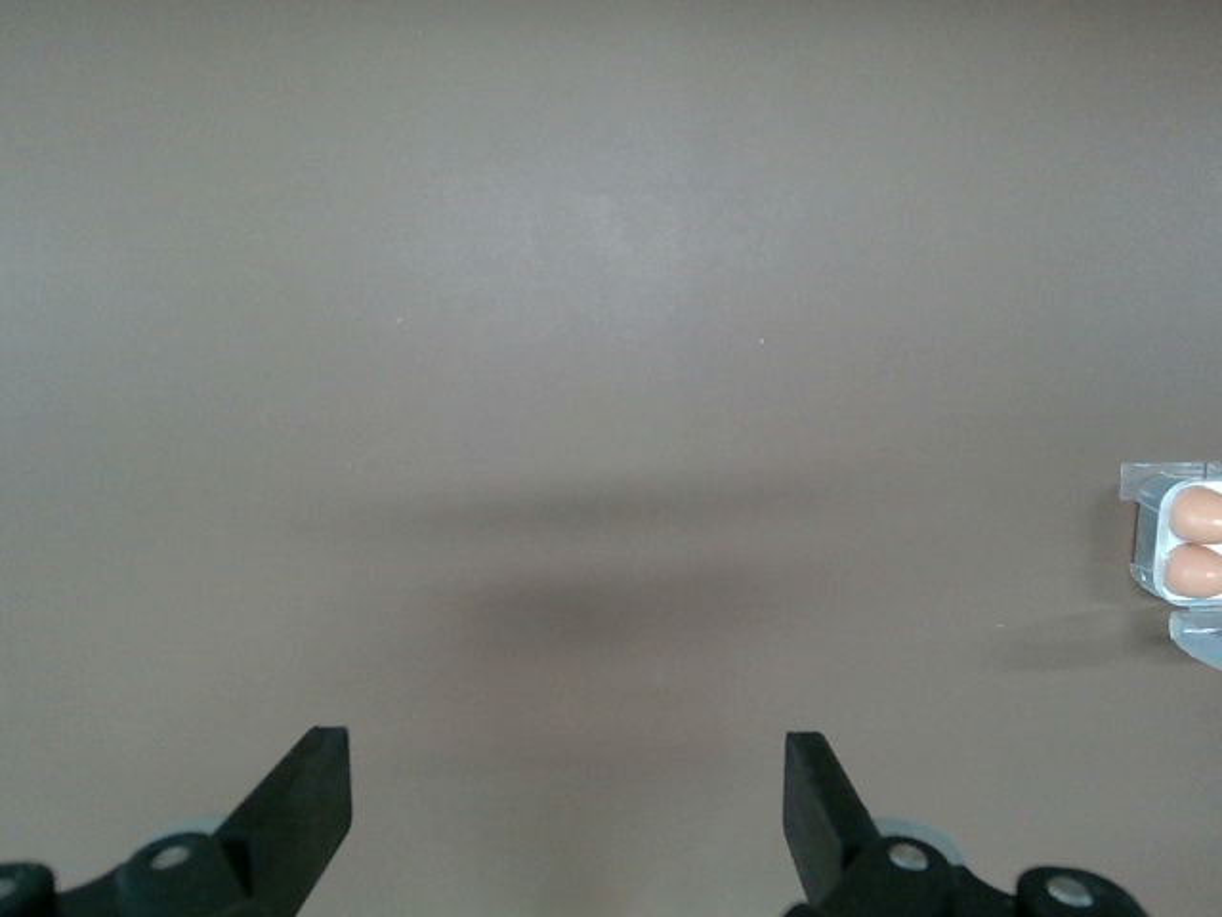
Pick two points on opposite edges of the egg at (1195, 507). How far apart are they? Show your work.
Actual size ≈ 4.2 cm
Opposite edges: (1195, 486), (1195, 541)
Size in pixels = 541 − 486 = 55 px
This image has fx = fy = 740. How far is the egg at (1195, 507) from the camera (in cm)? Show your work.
Depth = focal length × actual size ÷ size in pixels = 740 × 4.2 ÷ 55 = 56.5 cm
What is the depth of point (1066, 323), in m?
0.56
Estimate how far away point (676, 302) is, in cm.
55.8
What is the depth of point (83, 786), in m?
0.62
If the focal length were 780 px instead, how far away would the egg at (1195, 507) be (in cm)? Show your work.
Depth = focal length × actual size ÷ size in pixels = 780 × 4.2 ÷ 55 = 59.6 cm
